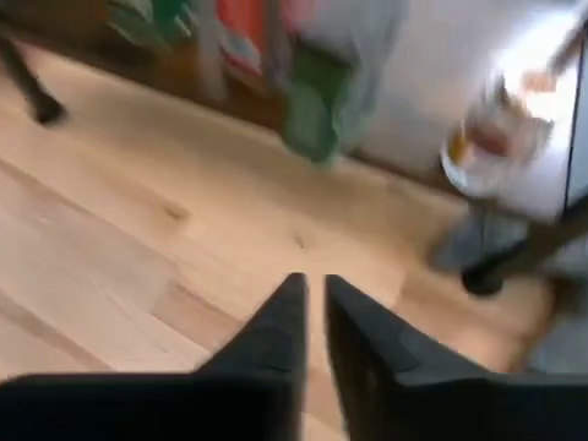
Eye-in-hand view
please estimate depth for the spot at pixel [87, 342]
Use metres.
Looks like 0.285 m.
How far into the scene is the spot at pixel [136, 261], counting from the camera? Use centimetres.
Looks like 31.5 cm.
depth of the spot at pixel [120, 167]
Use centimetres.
I'd say 35.5 cm.
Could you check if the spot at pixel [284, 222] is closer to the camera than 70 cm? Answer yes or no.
Yes
